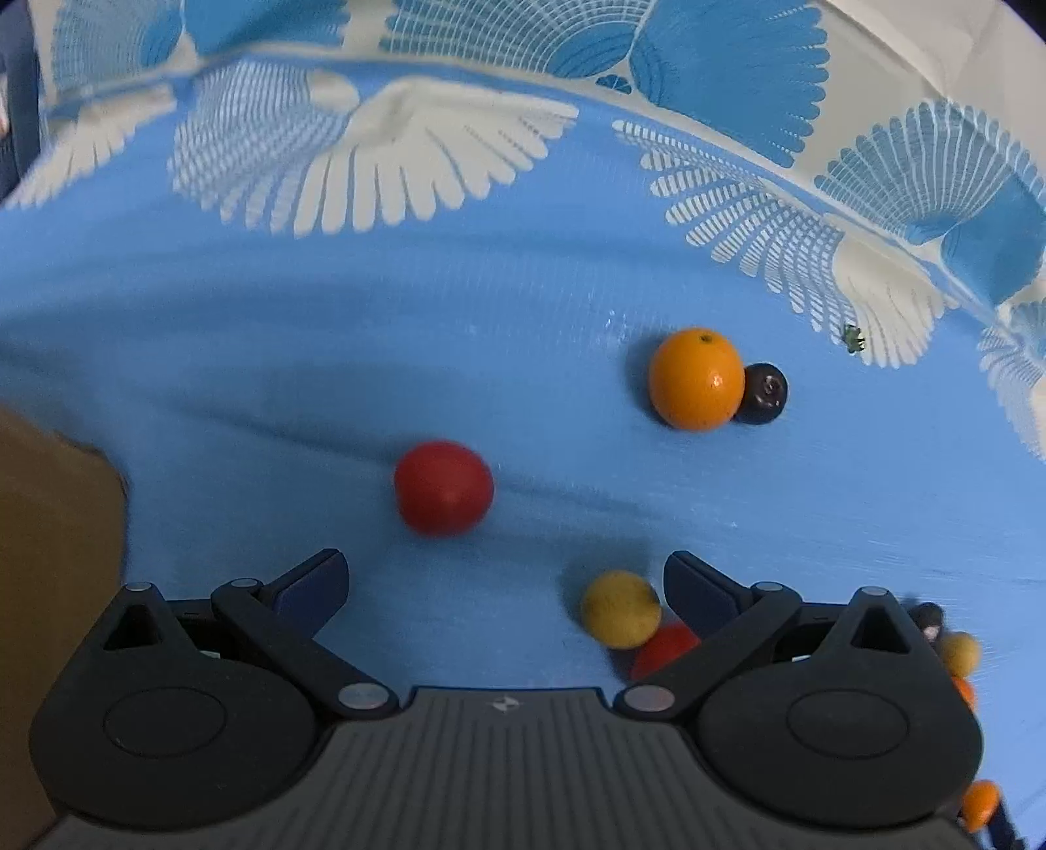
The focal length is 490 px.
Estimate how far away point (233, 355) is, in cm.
17.3
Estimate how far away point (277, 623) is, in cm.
7.7
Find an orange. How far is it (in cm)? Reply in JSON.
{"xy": [697, 380], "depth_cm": 16.5}
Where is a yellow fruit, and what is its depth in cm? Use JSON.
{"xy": [620, 609], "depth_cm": 14.6}
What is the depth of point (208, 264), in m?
0.185
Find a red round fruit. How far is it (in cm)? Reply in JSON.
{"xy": [443, 488], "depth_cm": 14.7}
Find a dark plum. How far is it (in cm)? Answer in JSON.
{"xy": [765, 394], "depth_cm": 17.5}
